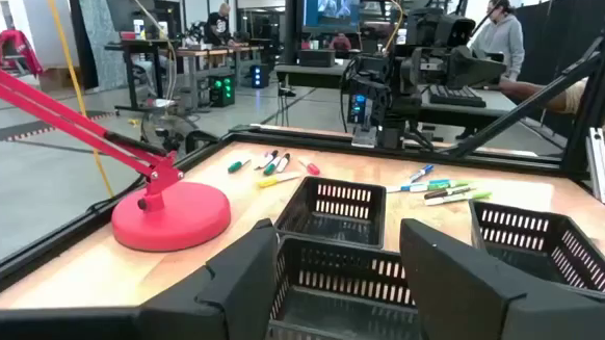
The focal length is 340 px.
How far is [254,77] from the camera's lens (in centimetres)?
434.2

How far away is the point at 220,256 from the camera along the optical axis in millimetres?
79

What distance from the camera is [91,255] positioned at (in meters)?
0.382

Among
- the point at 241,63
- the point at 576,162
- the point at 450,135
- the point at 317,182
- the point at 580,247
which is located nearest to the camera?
the point at 580,247

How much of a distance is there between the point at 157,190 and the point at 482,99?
3.201ft

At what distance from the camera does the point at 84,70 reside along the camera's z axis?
11.787ft

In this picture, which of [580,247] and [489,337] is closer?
[489,337]

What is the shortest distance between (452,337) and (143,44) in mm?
3860

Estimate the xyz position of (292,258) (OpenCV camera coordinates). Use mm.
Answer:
(-10, 89, 338)

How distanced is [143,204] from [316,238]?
22.7 centimetres

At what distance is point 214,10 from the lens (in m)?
3.998

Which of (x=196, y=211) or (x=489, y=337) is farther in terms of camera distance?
(x=196, y=211)

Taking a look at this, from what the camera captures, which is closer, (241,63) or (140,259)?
(140,259)

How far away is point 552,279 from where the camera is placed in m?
0.372

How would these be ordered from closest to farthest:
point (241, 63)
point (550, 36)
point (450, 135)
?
point (450, 135)
point (550, 36)
point (241, 63)

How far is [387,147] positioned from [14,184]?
2.779 metres

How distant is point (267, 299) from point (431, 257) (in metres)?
0.044

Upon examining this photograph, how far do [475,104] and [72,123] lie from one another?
0.988 meters

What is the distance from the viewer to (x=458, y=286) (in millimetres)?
71

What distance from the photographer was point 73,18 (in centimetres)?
342.1

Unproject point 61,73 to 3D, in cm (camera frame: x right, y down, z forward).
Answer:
(-269.8, -108.3, 375.8)

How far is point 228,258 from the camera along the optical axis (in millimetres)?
78

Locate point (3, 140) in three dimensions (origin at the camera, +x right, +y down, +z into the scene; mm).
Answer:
(-2891, -281, 3239)
